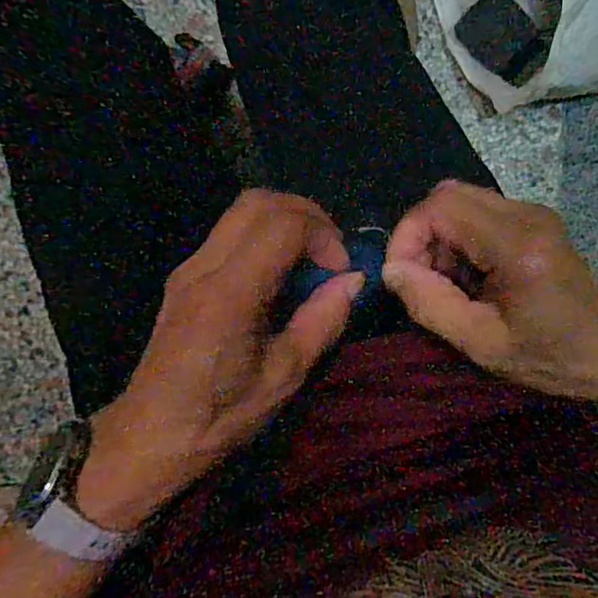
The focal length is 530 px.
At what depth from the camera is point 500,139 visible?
0.744 m

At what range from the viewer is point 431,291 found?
23.9 centimetres

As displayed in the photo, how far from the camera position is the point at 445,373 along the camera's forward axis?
0.279m

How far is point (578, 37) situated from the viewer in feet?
1.764

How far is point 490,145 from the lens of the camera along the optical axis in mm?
745

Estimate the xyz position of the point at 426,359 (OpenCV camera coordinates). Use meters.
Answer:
(0.070, 0.031, 0.279)

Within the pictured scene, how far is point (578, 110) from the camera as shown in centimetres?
72.2

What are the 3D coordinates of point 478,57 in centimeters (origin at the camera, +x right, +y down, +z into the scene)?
(26.4, -35.4, 71.3)

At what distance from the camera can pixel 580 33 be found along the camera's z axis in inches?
21.06

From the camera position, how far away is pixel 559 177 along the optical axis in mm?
746

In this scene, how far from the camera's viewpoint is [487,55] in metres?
0.706
